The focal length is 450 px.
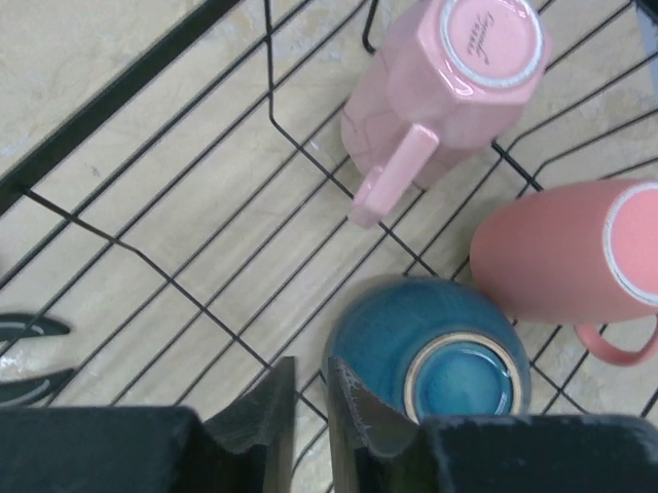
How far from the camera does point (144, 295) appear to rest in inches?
11.02

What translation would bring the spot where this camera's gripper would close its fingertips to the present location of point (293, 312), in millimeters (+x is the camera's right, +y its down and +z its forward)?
(-17, 6, 149)

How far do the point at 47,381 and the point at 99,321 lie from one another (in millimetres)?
44

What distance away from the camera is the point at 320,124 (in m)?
0.312

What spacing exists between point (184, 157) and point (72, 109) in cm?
7.9

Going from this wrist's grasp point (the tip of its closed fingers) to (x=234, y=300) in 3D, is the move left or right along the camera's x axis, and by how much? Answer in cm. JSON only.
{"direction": "left", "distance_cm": 5.5}

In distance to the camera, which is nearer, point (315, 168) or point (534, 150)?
point (315, 168)

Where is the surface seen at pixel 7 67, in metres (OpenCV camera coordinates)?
(-0.209, -0.116, 0.282)

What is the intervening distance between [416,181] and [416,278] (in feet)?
0.214

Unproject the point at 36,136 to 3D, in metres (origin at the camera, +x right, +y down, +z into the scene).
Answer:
(-0.189, -0.071, 0.280)

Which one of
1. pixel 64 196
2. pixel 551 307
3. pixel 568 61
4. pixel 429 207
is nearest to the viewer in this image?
pixel 551 307

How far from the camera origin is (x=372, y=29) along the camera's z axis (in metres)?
0.328

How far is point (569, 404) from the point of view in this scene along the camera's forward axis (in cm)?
32.7

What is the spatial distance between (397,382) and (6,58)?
1.029 ft

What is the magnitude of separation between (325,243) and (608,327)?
0.227 m

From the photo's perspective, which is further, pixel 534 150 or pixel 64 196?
pixel 534 150

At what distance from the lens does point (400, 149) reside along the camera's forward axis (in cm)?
21.7

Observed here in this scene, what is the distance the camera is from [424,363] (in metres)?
0.197

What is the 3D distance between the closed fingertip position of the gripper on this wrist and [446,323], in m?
0.089

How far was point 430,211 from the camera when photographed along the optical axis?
12.56 inches

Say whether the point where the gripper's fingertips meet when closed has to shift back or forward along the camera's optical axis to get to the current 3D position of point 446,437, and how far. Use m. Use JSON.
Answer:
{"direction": "back", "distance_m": 0.113}

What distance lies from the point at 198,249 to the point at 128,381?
0.093 m

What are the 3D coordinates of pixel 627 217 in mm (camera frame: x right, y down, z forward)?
(134, -13, 203)

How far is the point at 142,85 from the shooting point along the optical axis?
151mm

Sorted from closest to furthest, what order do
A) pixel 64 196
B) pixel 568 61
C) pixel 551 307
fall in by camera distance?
pixel 551 307, pixel 64 196, pixel 568 61

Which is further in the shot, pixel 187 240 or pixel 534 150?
pixel 534 150

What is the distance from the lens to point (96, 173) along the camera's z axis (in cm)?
28.4
